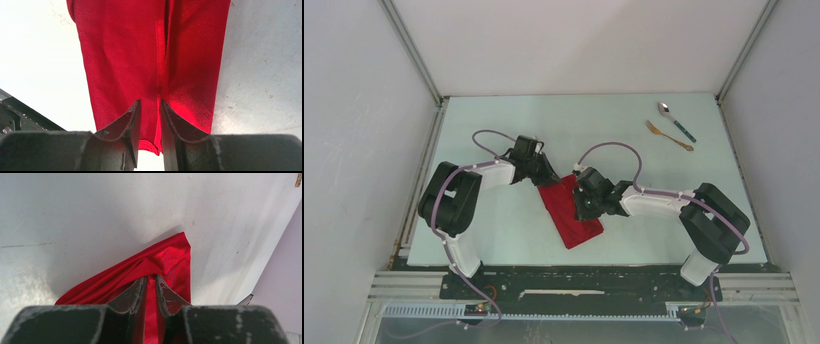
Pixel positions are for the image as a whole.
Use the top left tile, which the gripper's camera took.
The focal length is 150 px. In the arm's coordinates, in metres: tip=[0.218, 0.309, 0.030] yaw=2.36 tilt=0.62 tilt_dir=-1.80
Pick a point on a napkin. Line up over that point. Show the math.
Napkin: pixel (121, 53)
Going straight down, the gripper lands at: (155, 97)
Gap right in the image ≈ -0.036 m
Gap up in the image ≈ 0.043 m
Image right, in the arm's axes = (cos(yaw), sin(yaw)) = (cos(2.36), sin(2.36)) = (-0.710, 0.704)
Image up, in the arm's axes = (-sin(yaw), cos(yaw)) = (-0.704, -0.710)
Move = gap right · image right + gap up · image up = -0.036 · (-0.710, 0.704) + 0.043 · (-0.704, -0.710) = (-0.005, -0.056) m
Target = tip + move = (0.218, 0.309) + (-0.005, -0.056) = (0.213, 0.253) m
Length of the move = √((-0.005)² + (-0.056)²) = 0.056 m
Lined up before moving (within 0.02 m)? 0.056 ≥ 0.02, so no
